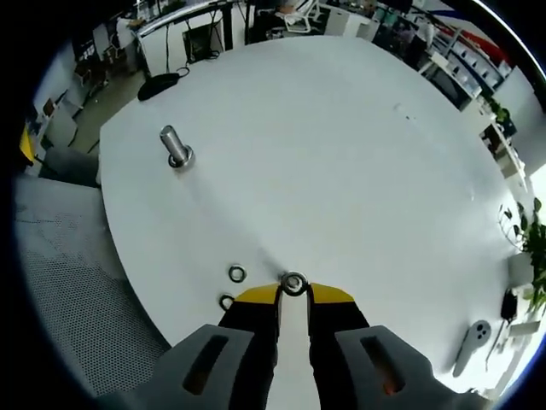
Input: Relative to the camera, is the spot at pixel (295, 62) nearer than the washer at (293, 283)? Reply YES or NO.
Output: NO
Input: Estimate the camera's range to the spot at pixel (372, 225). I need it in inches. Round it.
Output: ~8in
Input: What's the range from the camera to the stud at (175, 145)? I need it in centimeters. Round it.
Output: ~17cm
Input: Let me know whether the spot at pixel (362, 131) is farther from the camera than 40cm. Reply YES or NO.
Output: NO
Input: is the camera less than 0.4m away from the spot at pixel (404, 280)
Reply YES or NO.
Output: YES
